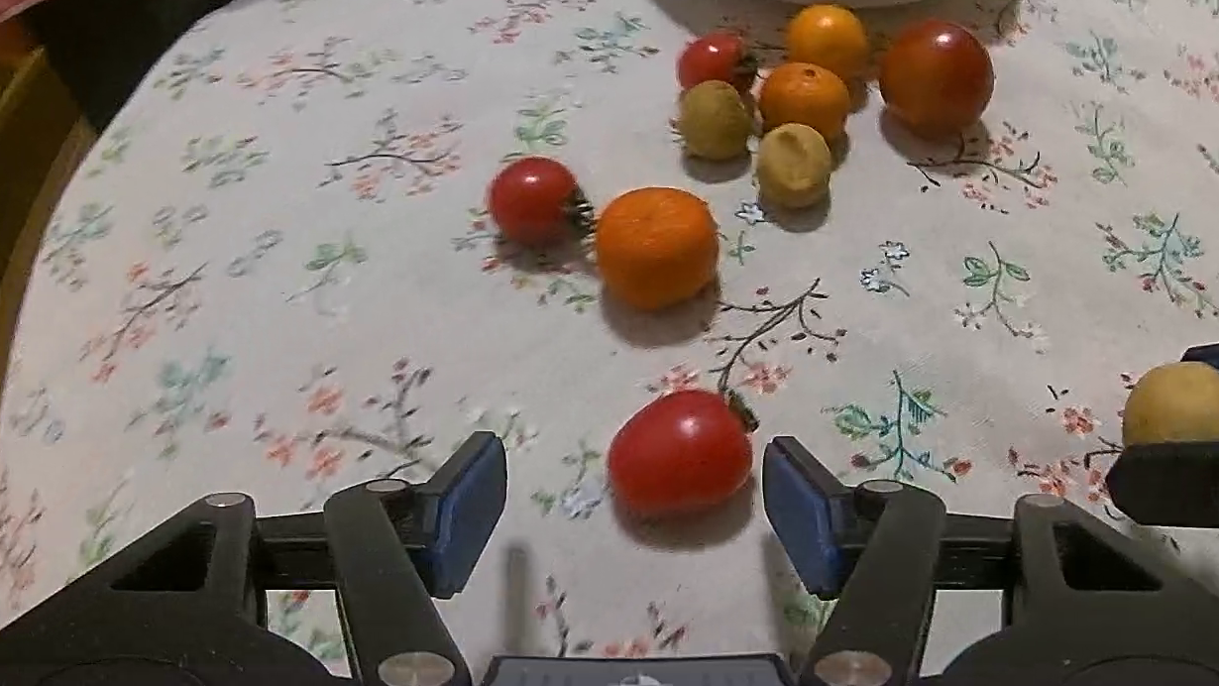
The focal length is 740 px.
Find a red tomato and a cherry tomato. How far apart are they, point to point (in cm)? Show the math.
Red tomato: at (682, 453), depth ≈ 16.8 cm
Cherry tomato: at (716, 56), depth ≈ 25.3 cm
Offset across the image ≈ 12.1 cm
Depth offset = 25.3 - 16.8 = 8.5 cm
Distance = √(offset across the image² + depth offset²) = √(12.1² + 8.5²) = 14.8 cm
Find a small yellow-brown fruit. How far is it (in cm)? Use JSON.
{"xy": [1183, 400], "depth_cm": 11.9}
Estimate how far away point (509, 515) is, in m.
0.184
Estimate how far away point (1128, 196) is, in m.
0.228
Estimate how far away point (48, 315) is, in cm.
23.8
